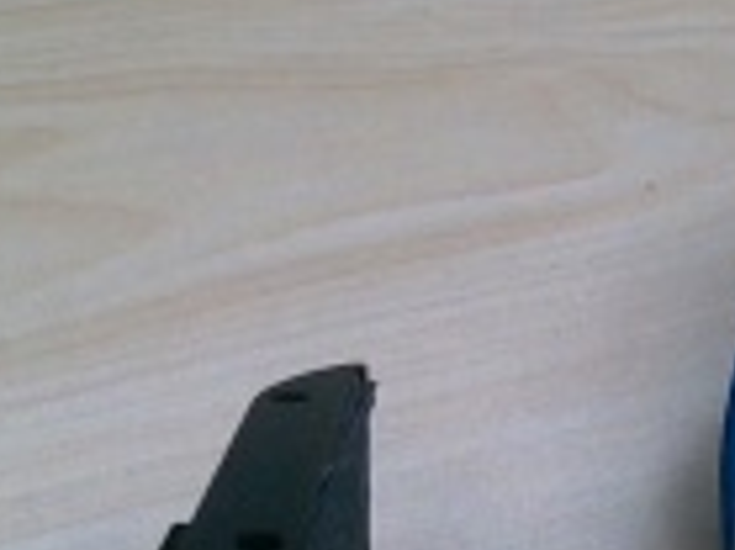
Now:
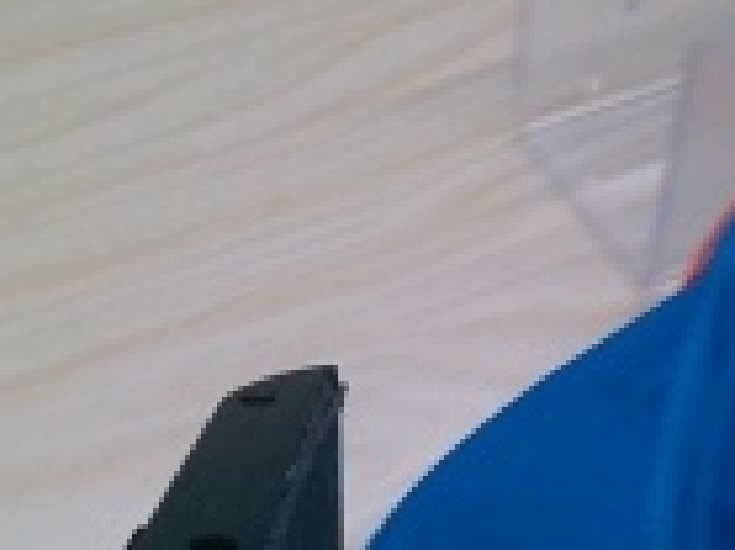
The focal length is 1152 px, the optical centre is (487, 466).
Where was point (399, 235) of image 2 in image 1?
out of view
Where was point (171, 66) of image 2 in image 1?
out of view
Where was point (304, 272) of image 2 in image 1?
out of view
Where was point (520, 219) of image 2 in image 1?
out of view
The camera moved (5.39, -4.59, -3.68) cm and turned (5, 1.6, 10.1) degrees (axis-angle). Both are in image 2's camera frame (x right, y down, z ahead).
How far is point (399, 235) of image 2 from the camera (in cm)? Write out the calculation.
Match in image 1: out of view, so can't triangulate
Depth ~ 28.2 cm
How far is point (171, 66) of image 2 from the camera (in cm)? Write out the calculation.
Match in image 1: out of view, so can't triangulate
Depth ~ 31.7 cm
